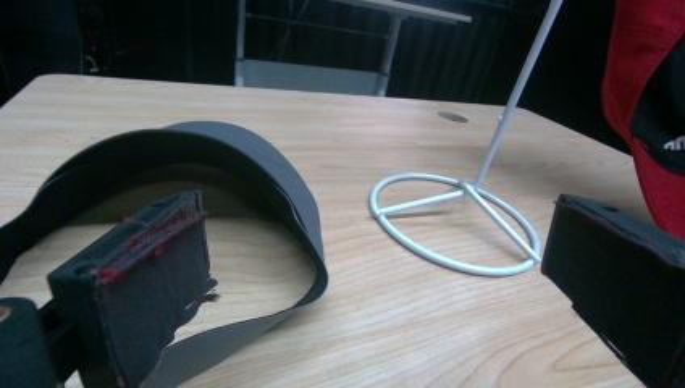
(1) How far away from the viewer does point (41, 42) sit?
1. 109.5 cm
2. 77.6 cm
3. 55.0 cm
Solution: 1. 109.5 cm
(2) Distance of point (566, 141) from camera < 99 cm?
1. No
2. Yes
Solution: 2. Yes
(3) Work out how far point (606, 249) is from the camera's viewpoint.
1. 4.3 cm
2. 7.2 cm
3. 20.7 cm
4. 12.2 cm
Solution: 2. 7.2 cm
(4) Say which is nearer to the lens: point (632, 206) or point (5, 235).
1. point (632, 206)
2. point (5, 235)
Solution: 2. point (5, 235)
